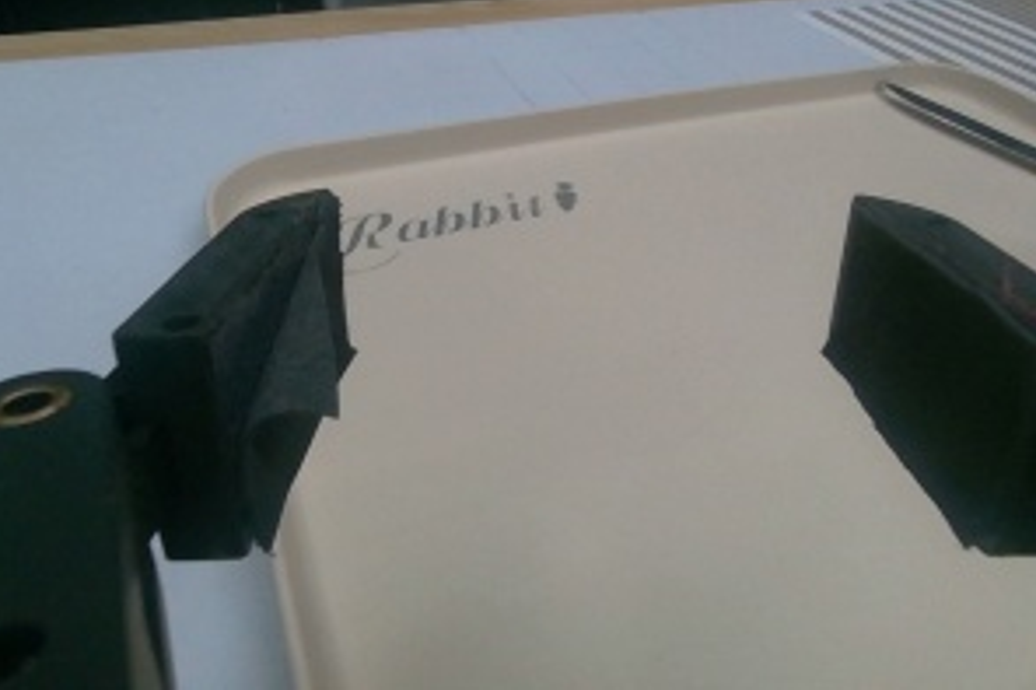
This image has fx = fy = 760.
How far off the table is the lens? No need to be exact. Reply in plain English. The camera is at 6 inches.
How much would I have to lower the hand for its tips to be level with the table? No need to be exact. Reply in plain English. The tips are 4 inches up.
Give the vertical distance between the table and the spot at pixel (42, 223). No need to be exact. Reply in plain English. Its height is 0 inches.
